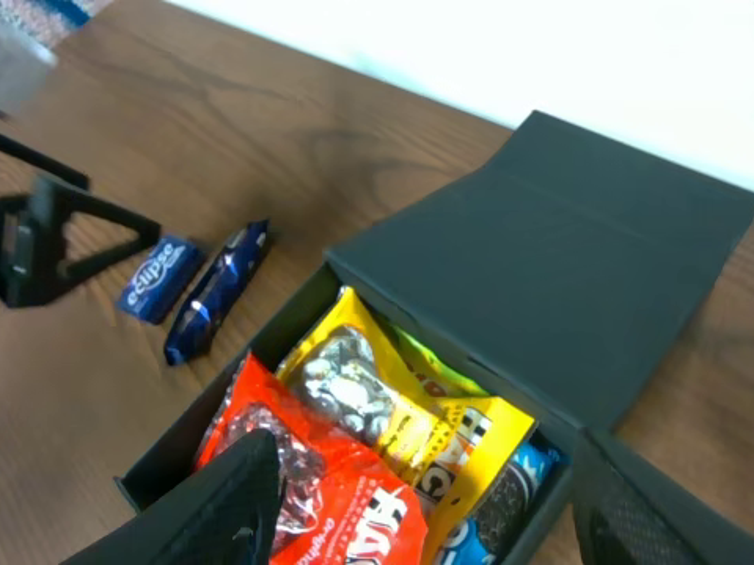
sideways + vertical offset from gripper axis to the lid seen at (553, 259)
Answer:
Right 0.091 metres, then down 0.061 metres.
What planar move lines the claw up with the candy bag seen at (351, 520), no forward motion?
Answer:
Left 0.034 metres, then down 0.143 metres.
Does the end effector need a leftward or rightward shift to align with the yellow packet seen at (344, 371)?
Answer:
Left.
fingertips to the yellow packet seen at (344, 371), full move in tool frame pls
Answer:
Left 0.047 metres, then down 0.111 metres, then forward 0.192 metres.
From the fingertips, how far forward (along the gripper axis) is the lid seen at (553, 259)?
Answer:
0.251 metres.
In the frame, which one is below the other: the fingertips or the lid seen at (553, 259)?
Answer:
The fingertips.
